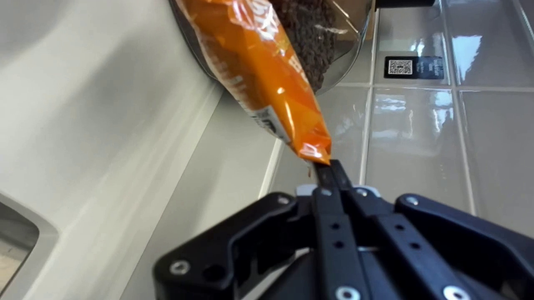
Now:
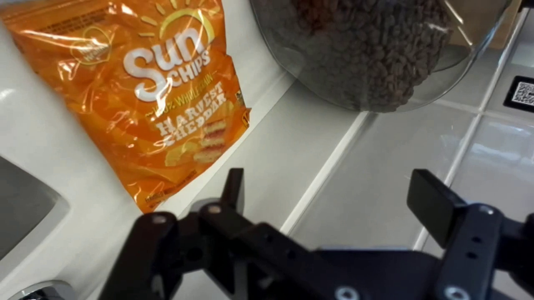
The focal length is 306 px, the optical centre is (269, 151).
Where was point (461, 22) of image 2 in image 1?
[347, 16]
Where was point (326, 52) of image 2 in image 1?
hidden
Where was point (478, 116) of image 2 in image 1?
[370, 89]
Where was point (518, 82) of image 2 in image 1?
[388, 60]
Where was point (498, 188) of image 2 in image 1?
[399, 134]
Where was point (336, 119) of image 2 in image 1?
hidden
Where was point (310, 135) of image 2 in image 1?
[252, 132]
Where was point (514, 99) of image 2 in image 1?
[389, 72]
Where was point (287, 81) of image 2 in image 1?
[217, 93]
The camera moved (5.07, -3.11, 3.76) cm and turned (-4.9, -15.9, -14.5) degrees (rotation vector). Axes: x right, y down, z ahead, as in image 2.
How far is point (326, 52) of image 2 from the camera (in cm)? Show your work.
In image 1: hidden, so can't triangulate
Depth ~ 27.4 cm
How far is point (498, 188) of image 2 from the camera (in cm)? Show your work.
In image 1: (399, 134)
Lens distortion: small
Corrected for the turn = (399, 134) rotated by (4.9, 15.9, 14.5) degrees = (520, 154)
Parallax in y = 154 - 188 = -34 px
Pixels from centre = 154 - 151 = 3 px
Depth = (focal length * move down - pixels from centre * move ahead) / parallax = (306 * (-3.11) - 3 * 3.76) / (-34) = (-951.66 - 11.28) / (-34) = -962.94 / (-34) = 28.3 cm
